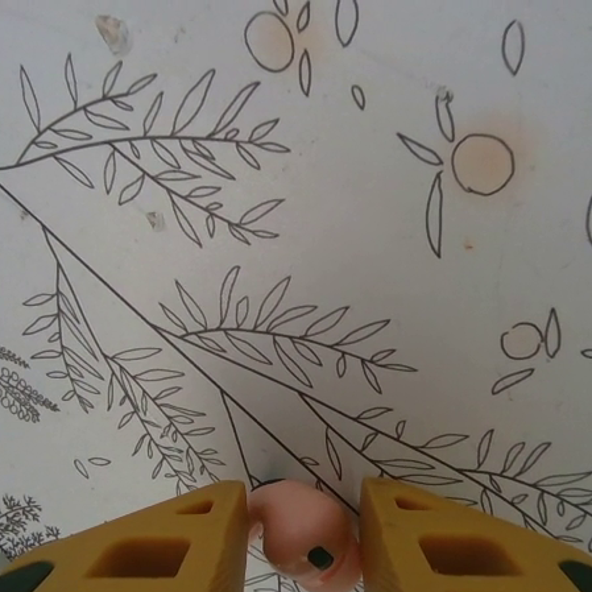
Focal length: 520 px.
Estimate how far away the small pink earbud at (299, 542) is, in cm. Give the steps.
Actual span ≈ 1.5 cm
Opposite edges: (280, 573), (330, 497)
Apparent span = √((330 − 280)² + (573 − 497)²) = 91 px
Depth = focal length × actual span ÷ apparent span = 520 × 1.5 ÷ 91 = 8.6 cm
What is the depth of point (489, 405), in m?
0.081
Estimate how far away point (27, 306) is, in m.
0.099
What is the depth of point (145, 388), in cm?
9.8
